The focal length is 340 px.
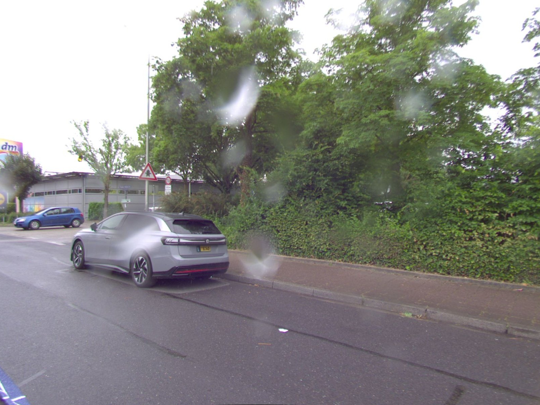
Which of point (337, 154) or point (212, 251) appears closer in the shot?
point (212, 251)

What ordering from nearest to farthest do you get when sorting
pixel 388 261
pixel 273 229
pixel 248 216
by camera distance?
pixel 388 261, pixel 273 229, pixel 248 216

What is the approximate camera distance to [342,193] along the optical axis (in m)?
9.17

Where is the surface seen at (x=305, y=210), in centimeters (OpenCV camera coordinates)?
(101, 21, 953)

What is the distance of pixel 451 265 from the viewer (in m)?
7.15

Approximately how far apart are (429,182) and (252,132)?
26.4 feet

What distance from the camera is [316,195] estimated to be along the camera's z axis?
9509 millimetres

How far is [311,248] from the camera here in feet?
30.5

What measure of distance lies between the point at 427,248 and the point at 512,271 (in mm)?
1509

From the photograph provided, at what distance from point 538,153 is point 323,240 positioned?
4.81 metres

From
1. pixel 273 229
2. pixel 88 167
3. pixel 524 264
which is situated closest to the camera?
pixel 524 264

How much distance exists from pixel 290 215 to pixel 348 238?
184cm

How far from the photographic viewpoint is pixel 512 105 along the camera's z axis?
28.1 feet

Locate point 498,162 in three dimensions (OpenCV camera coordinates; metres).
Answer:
(4.70, -0.79, 7.12)

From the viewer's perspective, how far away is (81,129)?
29.6 meters

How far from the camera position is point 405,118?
7.61 m

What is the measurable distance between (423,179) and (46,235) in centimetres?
2003

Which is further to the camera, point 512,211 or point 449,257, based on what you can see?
point 449,257

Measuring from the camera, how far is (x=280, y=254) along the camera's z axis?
32.5 ft

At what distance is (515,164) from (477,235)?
2.22 meters

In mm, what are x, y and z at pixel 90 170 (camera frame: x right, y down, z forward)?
(-16742, -2918, 30775)

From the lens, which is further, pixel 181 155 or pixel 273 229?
pixel 181 155

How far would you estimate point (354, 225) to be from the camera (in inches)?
342
